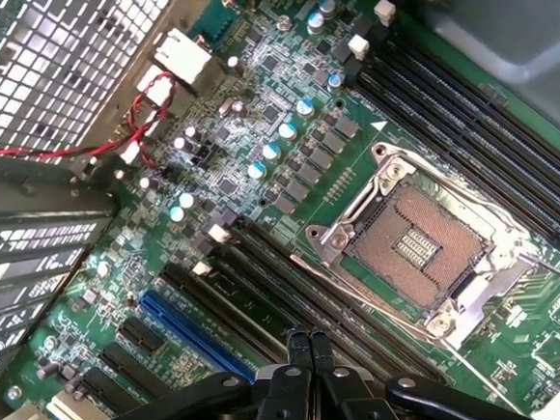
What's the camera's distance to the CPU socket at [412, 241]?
approximately 20.1 cm

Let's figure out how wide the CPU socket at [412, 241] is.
approximately 6.1 cm

